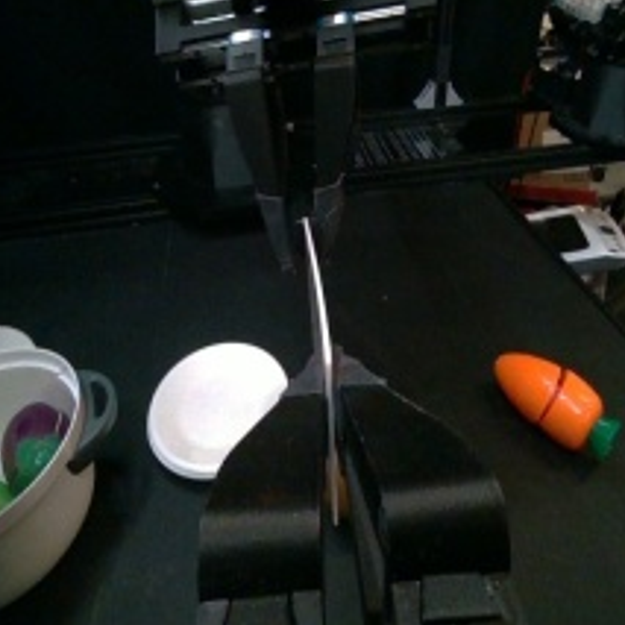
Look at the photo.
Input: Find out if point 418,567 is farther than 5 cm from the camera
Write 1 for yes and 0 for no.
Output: 1
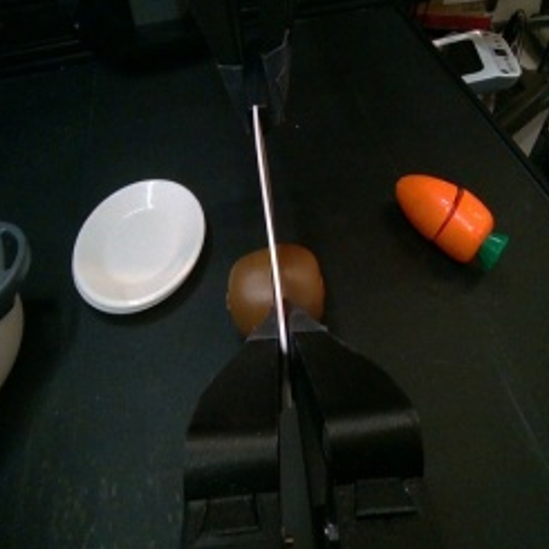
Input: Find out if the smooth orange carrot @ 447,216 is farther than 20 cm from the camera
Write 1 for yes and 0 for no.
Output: 1
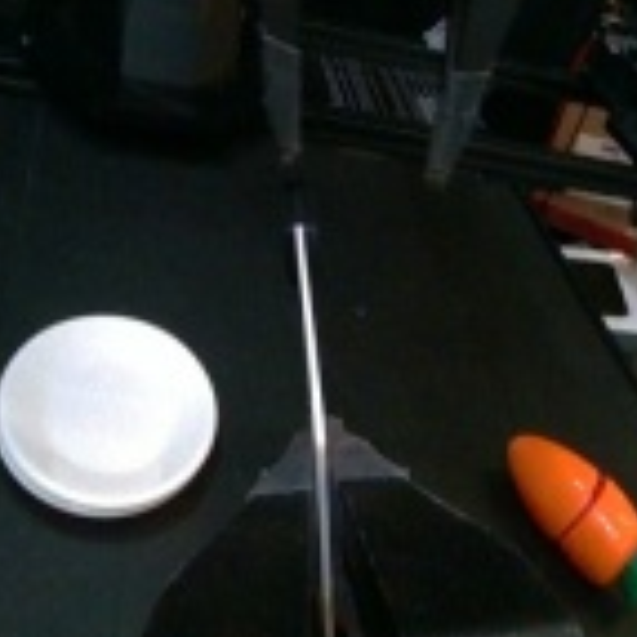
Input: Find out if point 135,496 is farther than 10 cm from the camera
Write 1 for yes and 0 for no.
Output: 1
